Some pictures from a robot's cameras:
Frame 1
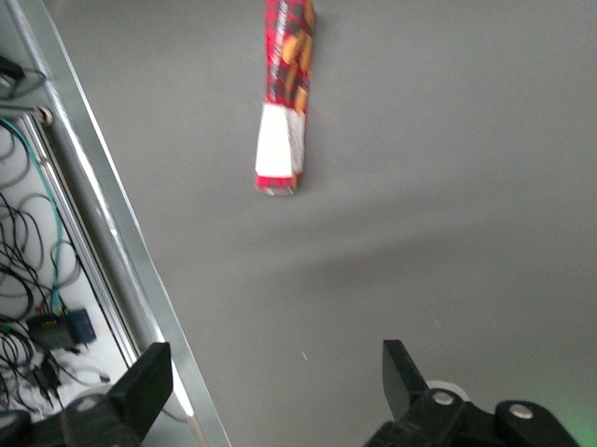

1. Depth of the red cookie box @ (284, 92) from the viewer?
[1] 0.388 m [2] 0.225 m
[1] 0.388 m
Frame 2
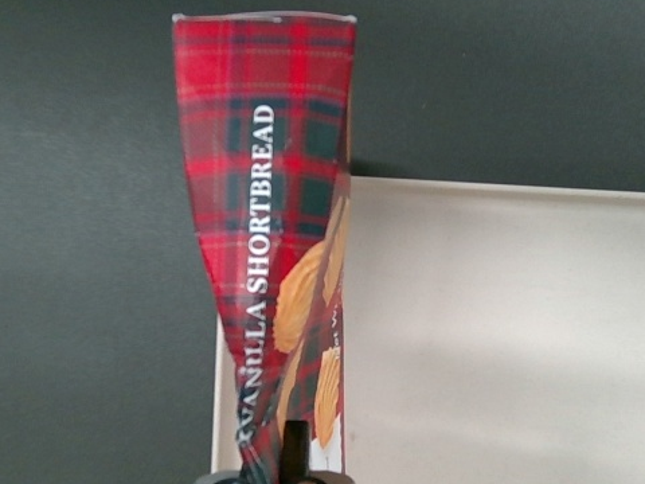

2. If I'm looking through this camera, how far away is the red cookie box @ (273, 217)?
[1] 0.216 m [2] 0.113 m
[2] 0.113 m
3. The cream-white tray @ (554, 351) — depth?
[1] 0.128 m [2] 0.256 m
[2] 0.256 m
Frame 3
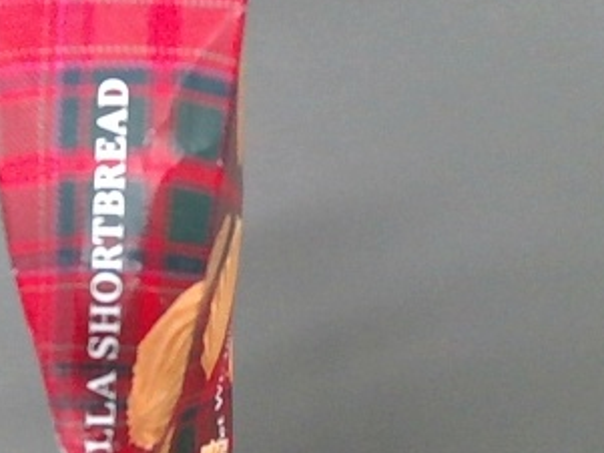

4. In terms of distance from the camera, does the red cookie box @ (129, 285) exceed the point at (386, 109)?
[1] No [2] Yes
[1] No
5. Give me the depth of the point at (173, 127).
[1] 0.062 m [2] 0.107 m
[2] 0.107 m
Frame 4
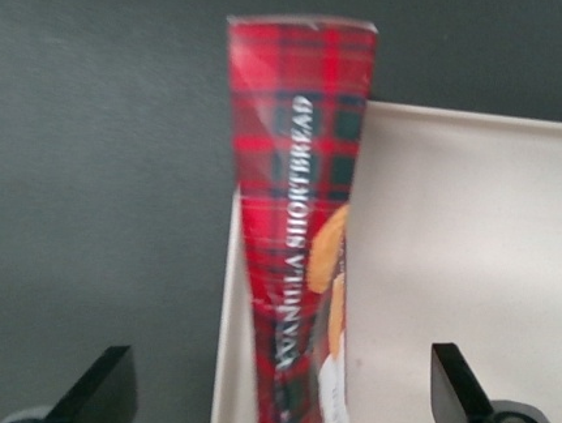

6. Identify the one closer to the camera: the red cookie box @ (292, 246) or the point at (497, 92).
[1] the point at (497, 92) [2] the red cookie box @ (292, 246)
[2] the red cookie box @ (292, 246)
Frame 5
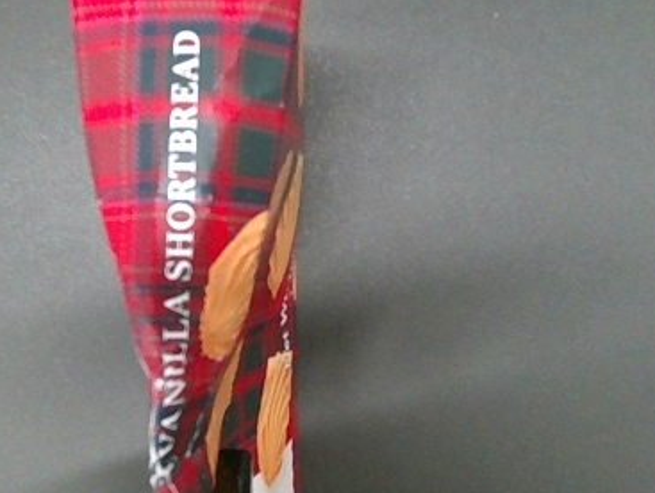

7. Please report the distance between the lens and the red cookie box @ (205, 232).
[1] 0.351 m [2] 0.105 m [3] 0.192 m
[2] 0.105 m
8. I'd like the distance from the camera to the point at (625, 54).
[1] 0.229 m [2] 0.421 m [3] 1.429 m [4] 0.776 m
[1] 0.229 m
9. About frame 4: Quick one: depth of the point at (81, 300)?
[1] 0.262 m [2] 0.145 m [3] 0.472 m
[1] 0.262 m
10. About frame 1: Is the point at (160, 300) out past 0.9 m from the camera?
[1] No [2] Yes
[1] No
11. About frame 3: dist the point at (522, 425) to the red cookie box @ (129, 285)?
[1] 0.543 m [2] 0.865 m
[1] 0.543 m
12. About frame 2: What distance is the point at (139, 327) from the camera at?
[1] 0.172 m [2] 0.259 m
[2] 0.259 m
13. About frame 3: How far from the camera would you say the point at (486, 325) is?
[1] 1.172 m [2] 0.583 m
[2] 0.583 m
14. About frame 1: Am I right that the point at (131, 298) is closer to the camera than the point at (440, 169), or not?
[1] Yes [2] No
[2] No
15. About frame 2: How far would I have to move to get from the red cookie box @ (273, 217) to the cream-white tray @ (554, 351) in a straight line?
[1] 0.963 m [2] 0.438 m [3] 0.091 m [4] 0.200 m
[4] 0.200 m
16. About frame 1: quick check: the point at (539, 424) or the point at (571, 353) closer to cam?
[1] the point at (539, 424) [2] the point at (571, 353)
[1] the point at (539, 424)
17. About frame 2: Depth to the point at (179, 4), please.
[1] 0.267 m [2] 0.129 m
[1] 0.267 m
